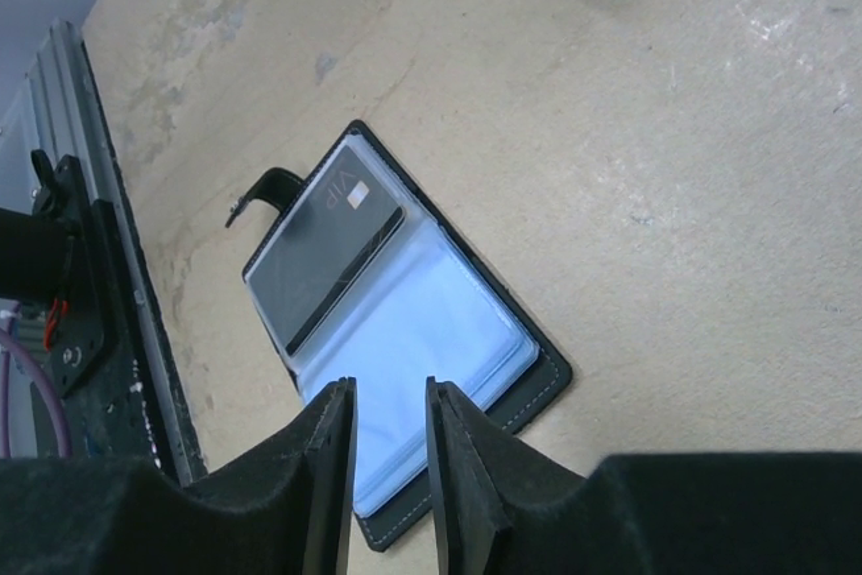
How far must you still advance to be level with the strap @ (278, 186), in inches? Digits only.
5.7
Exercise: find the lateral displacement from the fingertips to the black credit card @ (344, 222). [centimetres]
left: 2.2
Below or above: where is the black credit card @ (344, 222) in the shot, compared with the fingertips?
above
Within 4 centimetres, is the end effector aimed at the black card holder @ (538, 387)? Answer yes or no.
no
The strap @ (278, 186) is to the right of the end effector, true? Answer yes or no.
no
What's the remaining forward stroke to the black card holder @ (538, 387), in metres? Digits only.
0.019
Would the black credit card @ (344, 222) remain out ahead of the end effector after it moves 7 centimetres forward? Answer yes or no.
yes
